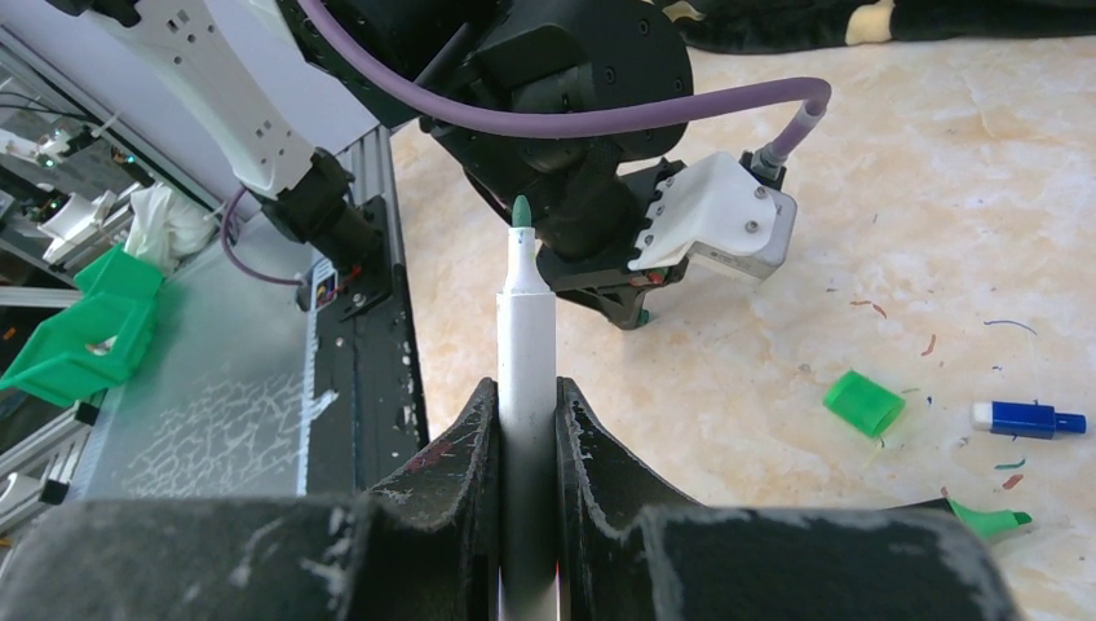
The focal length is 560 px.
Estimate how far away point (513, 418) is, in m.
0.114
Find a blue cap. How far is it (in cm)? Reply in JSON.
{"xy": [1028, 418], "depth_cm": 25.8}
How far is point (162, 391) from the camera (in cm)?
70.9
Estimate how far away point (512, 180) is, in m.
0.273
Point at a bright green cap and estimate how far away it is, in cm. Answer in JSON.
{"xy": [865, 401], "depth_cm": 29.6}
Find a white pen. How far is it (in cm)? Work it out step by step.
Pixel: (526, 339)
Opposite edges: (498, 409), (555, 408)
Size in pixels = √((555 − 498)² + (409 − 408)²) = 57 px
Actual size ≈ 1.2 cm
Distance from the camera = focal length × actual size / size in pixels = 560 × 1.2 / 57 = 11.8 cm
